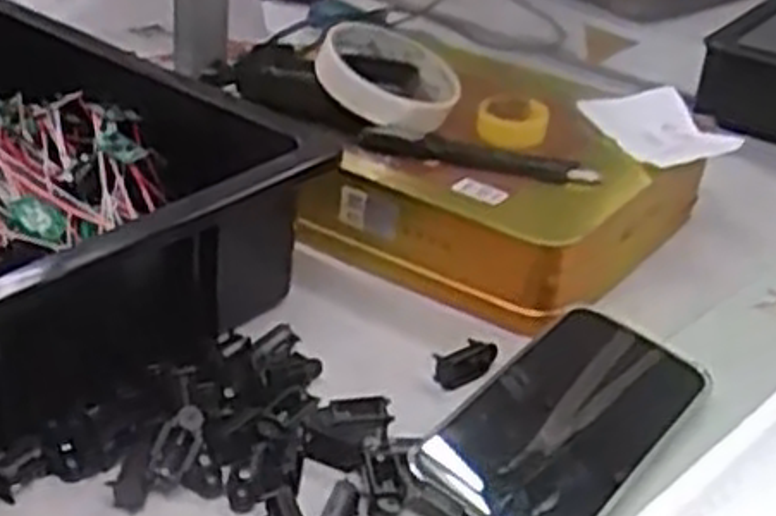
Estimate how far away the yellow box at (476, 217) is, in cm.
66.5
